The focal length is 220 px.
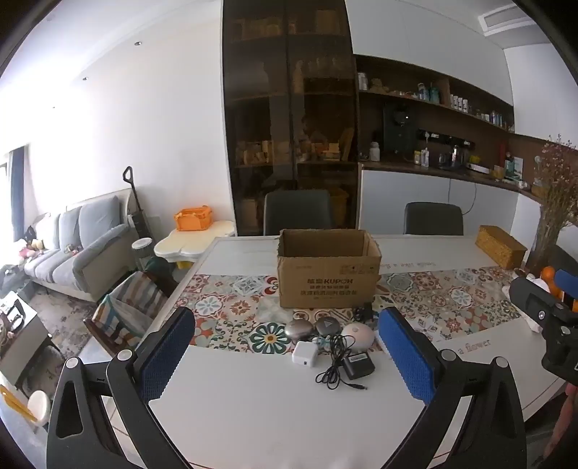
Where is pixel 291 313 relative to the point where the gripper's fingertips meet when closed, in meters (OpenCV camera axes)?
(0.011, 0.133, 0.397)

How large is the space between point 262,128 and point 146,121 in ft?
4.09

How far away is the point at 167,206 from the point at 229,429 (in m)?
2.04

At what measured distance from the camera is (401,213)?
4.233ft

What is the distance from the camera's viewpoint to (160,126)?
1.55 meters

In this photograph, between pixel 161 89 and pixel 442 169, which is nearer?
pixel 442 169

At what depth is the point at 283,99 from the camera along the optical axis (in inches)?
46.17

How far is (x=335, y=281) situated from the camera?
19.05 inches

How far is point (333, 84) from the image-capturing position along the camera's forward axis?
3.633 ft

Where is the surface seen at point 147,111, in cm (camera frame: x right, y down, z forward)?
(-129.5, -124.8, 148.2)

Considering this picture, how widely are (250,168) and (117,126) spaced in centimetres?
163.8

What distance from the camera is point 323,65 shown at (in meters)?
1.05

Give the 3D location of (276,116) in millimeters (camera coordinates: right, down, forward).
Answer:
(-68, -817, 1236)

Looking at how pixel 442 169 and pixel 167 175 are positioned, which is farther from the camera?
pixel 167 175

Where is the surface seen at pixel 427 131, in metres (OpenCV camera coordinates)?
(1.138, -0.916, 1.353)

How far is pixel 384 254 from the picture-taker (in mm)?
757

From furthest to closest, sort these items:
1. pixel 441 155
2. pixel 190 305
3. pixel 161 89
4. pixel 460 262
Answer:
pixel 161 89 > pixel 441 155 > pixel 460 262 > pixel 190 305

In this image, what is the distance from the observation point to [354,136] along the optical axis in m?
1.24

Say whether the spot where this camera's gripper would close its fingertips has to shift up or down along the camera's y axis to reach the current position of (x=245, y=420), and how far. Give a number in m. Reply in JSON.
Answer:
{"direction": "down", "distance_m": 0.262}

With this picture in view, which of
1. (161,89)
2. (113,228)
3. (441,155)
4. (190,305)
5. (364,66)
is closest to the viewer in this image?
(190,305)

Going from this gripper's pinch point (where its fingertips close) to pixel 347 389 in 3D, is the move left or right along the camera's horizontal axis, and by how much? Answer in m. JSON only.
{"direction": "right", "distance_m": 0.111}

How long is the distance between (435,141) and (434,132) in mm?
84

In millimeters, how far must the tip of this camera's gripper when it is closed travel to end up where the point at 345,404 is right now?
314

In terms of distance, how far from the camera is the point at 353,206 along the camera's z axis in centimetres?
144.9

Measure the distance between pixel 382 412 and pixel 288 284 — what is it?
338 mm

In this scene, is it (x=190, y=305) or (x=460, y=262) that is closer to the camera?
(x=190, y=305)

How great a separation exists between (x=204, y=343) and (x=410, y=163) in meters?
1.69
